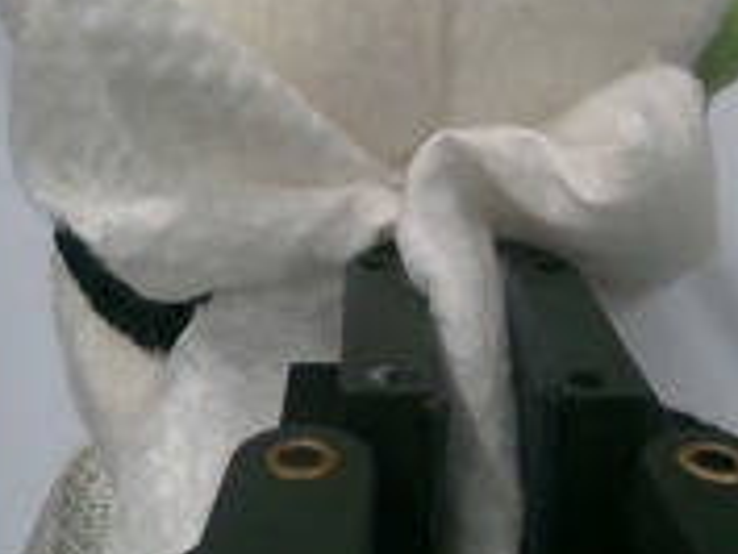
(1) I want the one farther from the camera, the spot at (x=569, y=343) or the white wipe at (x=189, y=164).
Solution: white wipe at (x=189, y=164)
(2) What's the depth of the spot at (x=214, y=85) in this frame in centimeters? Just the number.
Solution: 9.7
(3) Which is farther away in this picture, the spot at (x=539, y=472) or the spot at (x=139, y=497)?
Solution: spot at (x=139, y=497)
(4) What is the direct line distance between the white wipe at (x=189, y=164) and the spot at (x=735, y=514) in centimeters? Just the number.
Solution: 7.1
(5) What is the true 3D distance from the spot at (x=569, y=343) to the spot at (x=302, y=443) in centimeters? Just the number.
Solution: 2.7
